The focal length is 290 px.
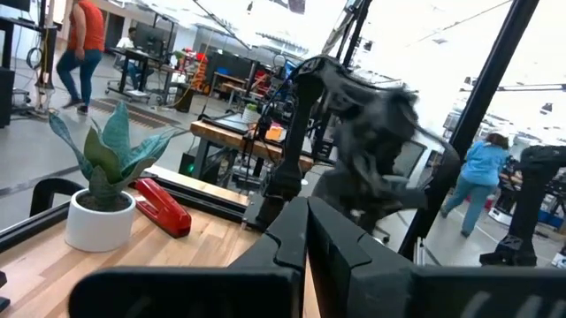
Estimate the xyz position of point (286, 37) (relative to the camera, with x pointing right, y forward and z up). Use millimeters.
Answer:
(22, 4715, 2044)

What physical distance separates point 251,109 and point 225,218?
150.2cm

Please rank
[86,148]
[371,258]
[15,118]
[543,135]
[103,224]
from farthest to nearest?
[543,135] → [15,118] → [103,224] → [86,148] → [371,258]

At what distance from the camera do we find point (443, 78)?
4.404 metres

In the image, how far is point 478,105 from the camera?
24.89 inches

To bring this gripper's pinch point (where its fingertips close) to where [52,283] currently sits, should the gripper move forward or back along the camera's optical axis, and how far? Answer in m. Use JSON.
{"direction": "forward", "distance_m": 0.285}

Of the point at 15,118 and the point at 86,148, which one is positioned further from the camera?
the point at 15,118

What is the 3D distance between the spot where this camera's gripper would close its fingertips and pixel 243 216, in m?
0.629

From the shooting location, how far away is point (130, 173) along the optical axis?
48.3 centimetres

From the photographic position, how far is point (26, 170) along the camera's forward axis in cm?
222.8

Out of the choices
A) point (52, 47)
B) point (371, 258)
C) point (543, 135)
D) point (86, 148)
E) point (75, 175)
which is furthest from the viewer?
point (543, 135)

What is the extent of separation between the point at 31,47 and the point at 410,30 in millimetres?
5236

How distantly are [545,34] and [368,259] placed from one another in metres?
5.225

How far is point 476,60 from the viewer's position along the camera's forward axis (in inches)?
162.43

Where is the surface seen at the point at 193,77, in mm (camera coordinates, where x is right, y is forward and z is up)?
(-1654, 5162, 1518)

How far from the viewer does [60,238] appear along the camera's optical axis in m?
0.480

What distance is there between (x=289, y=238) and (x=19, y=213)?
2348 mm

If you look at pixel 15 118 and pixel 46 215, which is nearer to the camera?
pixel 46 215

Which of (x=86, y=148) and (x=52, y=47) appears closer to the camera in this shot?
(x=86, y=148)

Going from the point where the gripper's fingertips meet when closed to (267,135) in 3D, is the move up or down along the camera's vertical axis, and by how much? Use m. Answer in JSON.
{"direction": "up", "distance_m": 0.188}

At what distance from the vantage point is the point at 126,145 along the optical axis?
1.717ft

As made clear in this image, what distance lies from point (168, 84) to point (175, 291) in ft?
19.106

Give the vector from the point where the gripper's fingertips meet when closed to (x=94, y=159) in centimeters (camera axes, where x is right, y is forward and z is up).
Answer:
(-30.5, 33.0, 2.2)

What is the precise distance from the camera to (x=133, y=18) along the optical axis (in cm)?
498.8

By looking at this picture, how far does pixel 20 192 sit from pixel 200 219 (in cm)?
203.9

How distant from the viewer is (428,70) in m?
4.461

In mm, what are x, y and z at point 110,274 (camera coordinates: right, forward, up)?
(-20, 33, -13)
